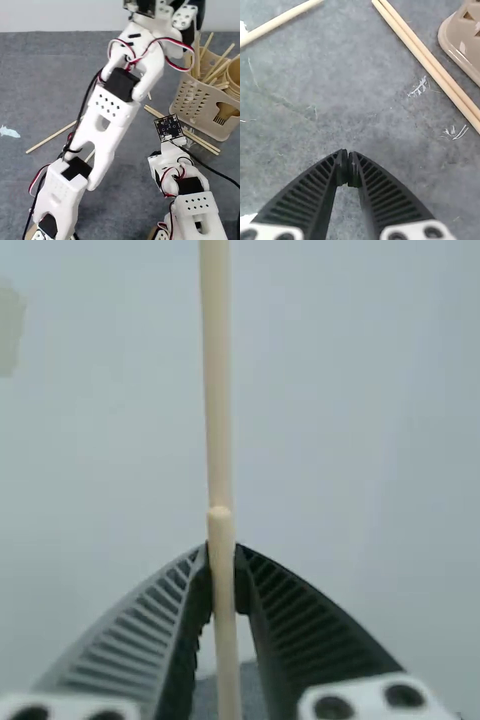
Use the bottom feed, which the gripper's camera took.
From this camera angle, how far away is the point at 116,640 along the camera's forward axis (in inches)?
3.51

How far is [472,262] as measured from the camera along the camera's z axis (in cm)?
43.1

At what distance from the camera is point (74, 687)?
7.8 cm

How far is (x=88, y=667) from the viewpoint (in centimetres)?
8.3

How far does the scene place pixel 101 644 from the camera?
0.088 meters

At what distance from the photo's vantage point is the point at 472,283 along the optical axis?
43.7cm

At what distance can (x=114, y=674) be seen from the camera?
0.082 meters

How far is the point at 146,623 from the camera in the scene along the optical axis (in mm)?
94

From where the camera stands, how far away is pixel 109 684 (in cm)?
7.9
